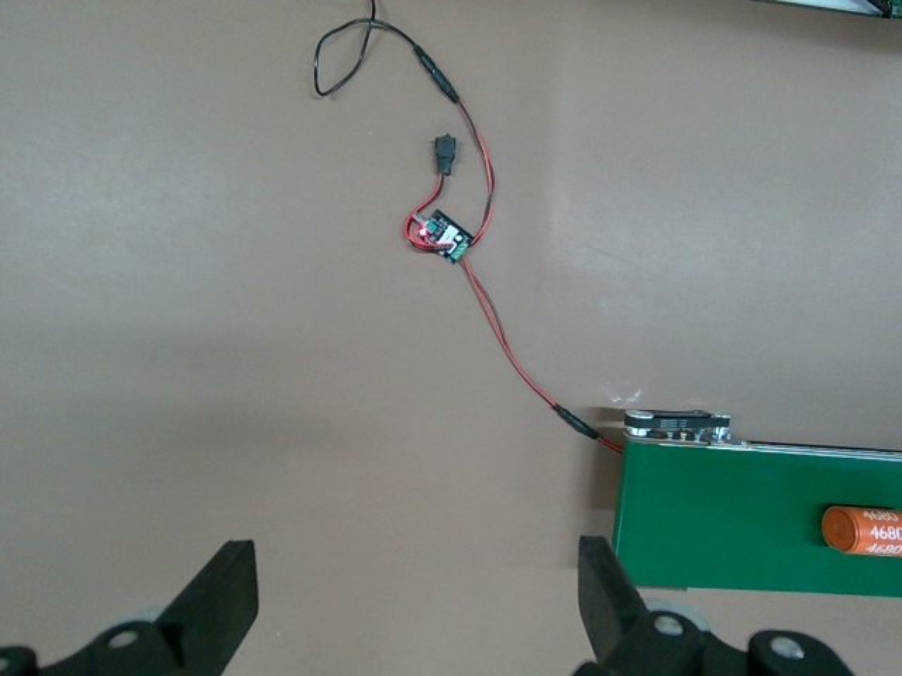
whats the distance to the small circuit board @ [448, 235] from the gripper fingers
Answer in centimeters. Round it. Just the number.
44
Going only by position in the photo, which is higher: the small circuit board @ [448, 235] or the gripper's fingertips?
the small circuit board @ [448, 235]
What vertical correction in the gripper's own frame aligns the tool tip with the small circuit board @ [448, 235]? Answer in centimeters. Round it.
14 up
